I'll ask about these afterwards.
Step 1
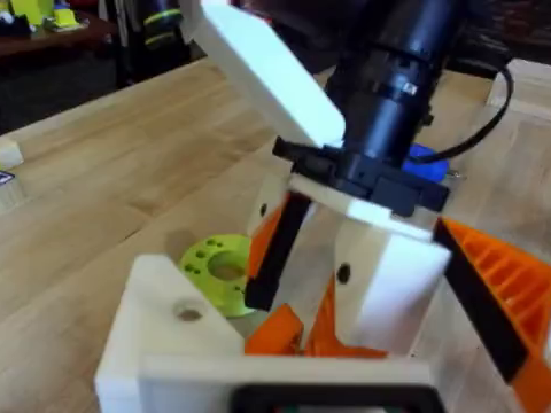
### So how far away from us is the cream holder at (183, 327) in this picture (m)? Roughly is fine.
That's 0.09 m.

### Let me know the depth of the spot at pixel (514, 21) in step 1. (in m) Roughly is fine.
The spot at pixel (514, 21) in step 1 sits about 1.57 m away.

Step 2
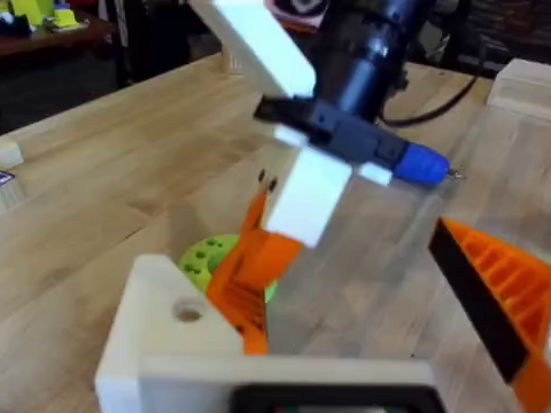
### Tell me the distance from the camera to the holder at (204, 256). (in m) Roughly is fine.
Around 0.39 m.

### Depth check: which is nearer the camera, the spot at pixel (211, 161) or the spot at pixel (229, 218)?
Looks like the spot at pixel (229, 218).

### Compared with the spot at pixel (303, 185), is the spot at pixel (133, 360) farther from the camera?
no

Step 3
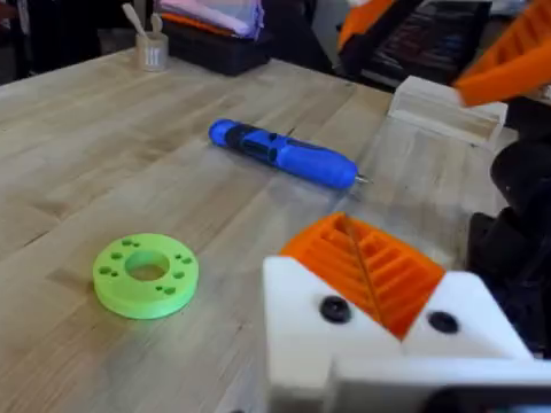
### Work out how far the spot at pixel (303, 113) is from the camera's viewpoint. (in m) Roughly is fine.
0.75 m, roughly.

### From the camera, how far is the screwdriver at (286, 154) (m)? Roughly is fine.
About 0.54 m.

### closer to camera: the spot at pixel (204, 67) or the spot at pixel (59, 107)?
The spot at pixel (59, 107) is nearer the lens.

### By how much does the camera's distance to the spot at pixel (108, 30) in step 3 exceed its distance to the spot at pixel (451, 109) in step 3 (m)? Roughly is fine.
Around 1.52 m deeper.

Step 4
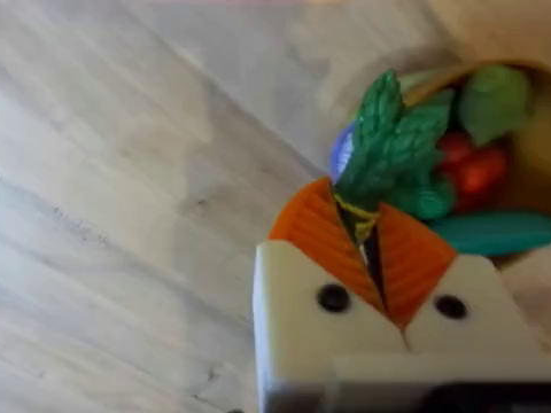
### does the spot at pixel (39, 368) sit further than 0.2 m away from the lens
yes

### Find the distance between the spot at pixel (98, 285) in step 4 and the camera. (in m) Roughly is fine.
Maybe 0.32 m.

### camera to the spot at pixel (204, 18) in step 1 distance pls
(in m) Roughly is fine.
It's about 0.19 m away.

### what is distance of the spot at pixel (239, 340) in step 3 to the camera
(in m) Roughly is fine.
The depth is 0.34 m.

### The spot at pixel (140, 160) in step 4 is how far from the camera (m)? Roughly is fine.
Roughly 0.30 m.

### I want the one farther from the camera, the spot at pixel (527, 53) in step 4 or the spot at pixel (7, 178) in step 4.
The spot at pixel (527, 53) in step 4 is further away.

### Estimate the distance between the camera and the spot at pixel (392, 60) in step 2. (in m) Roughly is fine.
0.24 m or so.

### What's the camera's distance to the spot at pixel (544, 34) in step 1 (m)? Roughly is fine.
1.53 m or so.

